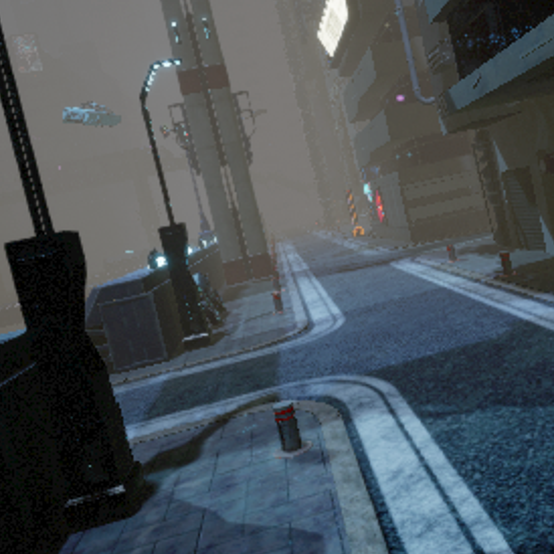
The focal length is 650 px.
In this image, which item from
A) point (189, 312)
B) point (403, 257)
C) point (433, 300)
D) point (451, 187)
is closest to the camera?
point (433, 300)

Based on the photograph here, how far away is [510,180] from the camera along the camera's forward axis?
1882 cm

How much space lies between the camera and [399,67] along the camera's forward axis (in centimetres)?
2949

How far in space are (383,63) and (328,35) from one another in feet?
30.7

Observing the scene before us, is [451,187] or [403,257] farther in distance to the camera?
[451,187]

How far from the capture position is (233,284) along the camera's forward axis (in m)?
31.3

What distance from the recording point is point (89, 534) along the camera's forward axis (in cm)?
712

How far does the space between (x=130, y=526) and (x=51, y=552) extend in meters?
0.73

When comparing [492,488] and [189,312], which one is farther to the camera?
[189,312]

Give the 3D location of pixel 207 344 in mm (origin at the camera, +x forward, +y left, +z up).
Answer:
(16203, 1552, -1572)

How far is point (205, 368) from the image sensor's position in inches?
541

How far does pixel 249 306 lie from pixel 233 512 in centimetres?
1537

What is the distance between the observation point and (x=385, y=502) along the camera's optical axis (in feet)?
19.5

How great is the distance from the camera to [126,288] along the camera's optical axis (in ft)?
51.0

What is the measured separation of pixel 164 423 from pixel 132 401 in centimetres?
226

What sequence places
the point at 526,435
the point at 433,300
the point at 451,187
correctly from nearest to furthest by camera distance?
the point at 526,435, the point at 433,300, the point at 451,187

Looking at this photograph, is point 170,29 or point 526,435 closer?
point 526,435

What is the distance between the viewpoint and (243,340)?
52.0ft

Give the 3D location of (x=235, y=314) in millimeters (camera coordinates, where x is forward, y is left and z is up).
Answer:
(20803, 1152, -1103)

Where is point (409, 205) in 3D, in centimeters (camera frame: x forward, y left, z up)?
(3009, -637, 346)

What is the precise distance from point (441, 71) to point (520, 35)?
7990 millimetres

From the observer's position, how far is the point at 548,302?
11.7 meters

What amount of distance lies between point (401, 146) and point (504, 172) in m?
15.2
